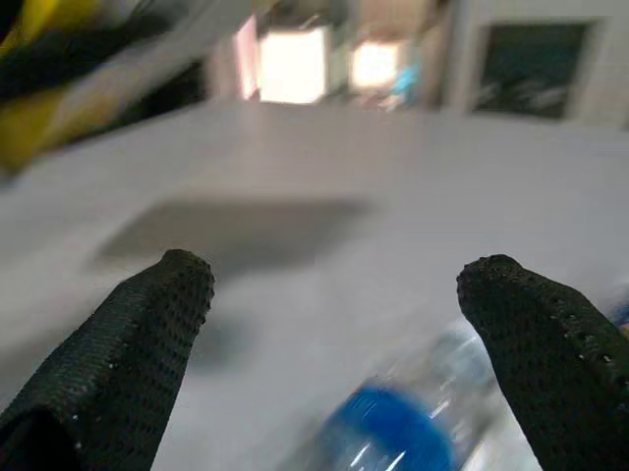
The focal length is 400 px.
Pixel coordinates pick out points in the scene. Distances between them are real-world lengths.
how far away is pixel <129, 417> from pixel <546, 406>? Close to 2.8 inches.
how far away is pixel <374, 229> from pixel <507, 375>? Close to 9.6 inches.
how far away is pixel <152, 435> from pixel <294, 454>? Close to 4.5 inches.
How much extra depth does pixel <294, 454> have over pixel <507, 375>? Around 3.2 inches deeper.
